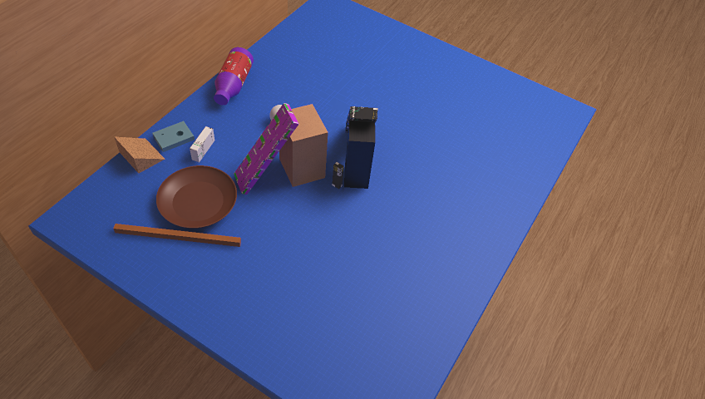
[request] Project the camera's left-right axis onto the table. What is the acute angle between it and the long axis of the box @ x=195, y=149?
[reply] 70°
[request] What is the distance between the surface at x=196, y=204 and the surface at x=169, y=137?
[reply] 0.17 metres
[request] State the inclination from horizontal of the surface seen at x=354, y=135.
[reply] 0°
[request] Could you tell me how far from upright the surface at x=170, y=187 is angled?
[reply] 60°
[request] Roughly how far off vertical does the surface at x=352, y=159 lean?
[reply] 0°
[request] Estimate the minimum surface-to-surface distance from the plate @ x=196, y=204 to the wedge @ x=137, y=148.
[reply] 0.06 metres
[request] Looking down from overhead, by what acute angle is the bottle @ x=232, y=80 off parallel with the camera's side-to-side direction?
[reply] 79°
